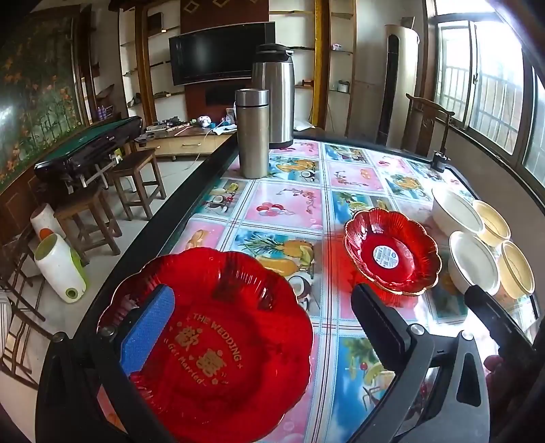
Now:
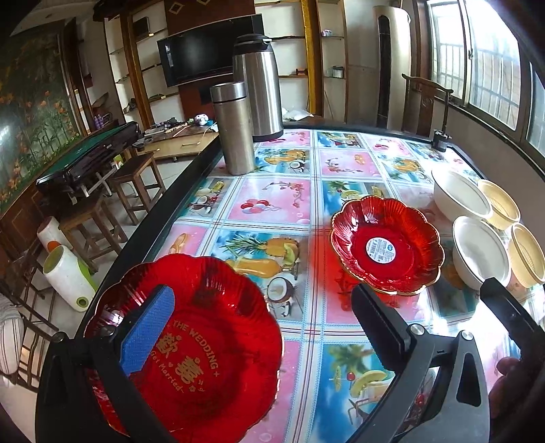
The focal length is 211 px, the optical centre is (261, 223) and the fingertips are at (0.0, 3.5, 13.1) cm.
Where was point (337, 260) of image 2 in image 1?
[349, 263]
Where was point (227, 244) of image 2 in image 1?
[245, 243]
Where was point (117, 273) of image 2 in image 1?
[132, 263]
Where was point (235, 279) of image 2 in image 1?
[261, 274]
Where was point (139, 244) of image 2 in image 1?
[154, 236]
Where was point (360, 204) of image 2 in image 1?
[369, 215]
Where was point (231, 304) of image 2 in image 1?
[255, 298]
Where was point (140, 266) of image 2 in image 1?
[164, 257]
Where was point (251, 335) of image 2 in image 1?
[275, 329]
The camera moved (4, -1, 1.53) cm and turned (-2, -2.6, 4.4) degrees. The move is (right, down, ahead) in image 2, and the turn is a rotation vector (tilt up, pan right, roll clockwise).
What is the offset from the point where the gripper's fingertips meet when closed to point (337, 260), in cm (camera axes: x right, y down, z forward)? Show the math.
In image 1: (349, 263)
Lens distortion: too large to triangulate
Estimated depth ≈ 24.7 cm
Right of the camera ≈ 9.4 cm
Down from the camera ≈ 4.7 cm
From the fingertips = (right, down, depth) − fingertips = (9.4, 4.7, 24.7) − (0.0, 3.5, 13.1) = (9.4, 1.2, 11.6) cm
Is that point where the fingertips would close? no
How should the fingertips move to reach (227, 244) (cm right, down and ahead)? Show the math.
In image 1: (245, 243)
Lens distortion: small
Corrected for the turn = (245, 243) rotated by (2, 2.6, -4.4) degrees = (256, 236)
Shift in x = 256 − 227 = 29 px
Pixels from centre = 256 − 261 = -5 px
Depth = (focal length × move right − pixels from centre × move ahead) / shift = (211 × 4 − (-5) × 1.53) / 29 = (844 − (-7.65)) / 29 = 851.65 / 29 = 29.4 cm
Right of the camera ≈ -4.9 cm
Down from the camera ≈ 3.0 cm
From the fingertips = (right, down, depth) − fingertips = (-4.9, 3.0, 29.4) − (0.0, 3.5, 13.1) = (-4.9, -0.5, 16.3) cm
Is that point where the fingertips would close? no
